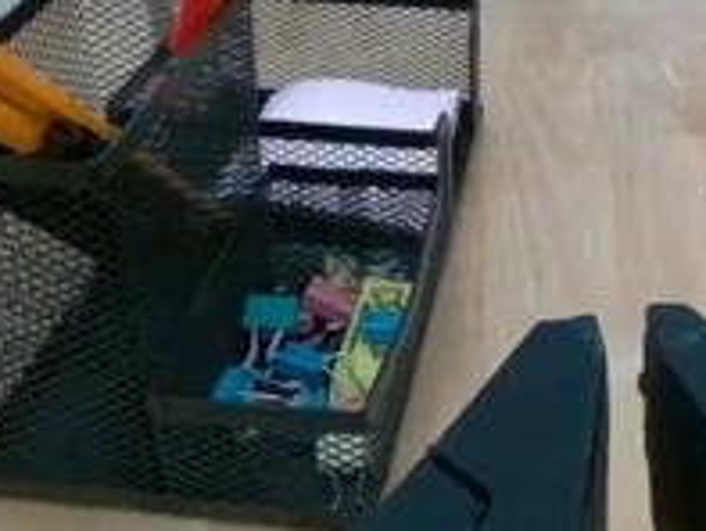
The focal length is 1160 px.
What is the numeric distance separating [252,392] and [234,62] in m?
0.090

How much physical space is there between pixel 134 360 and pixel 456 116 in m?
0.188

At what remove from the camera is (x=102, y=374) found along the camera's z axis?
0.926ft

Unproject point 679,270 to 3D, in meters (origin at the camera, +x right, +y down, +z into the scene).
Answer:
(0.106, 0.002, 0.367)

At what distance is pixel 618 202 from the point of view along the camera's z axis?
0.400 m

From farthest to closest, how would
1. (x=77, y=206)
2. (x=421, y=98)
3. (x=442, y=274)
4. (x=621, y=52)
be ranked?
(x=621, y=52) → (x=421, y=98) → (x=442, y=274) → (x=77, y=206)

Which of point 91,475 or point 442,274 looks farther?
point 442,274

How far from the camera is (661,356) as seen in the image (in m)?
0.094

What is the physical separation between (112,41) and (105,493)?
0.393 feet

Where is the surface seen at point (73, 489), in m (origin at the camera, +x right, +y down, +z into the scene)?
(-0.068, 0.054, 0.305)

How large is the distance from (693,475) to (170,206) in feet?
0.693

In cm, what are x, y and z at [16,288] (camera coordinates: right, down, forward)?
(-7.3, 0.4, 26.9)

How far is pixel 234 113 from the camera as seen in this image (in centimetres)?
33.0

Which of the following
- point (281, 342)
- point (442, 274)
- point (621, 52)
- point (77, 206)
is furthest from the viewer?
point (621, 52)

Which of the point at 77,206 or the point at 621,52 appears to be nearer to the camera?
the point at 77,206

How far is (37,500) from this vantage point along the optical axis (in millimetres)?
312

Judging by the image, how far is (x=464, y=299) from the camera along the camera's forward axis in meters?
0.365

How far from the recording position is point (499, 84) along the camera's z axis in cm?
47.5

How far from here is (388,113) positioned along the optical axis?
0.417 m

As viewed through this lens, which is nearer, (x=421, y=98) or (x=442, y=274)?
(x=442, y=274)

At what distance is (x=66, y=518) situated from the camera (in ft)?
1.007

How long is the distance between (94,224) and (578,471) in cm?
19.3

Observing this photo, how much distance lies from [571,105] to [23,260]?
10.18 inches
